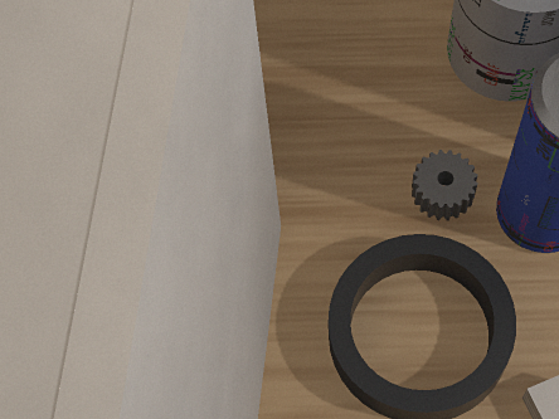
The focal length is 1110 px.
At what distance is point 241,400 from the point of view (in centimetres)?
49.9

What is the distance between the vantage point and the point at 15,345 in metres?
0.266

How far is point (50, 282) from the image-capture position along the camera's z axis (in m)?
0.273

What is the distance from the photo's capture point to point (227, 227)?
411 millimetres

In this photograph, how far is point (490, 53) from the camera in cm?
61.2
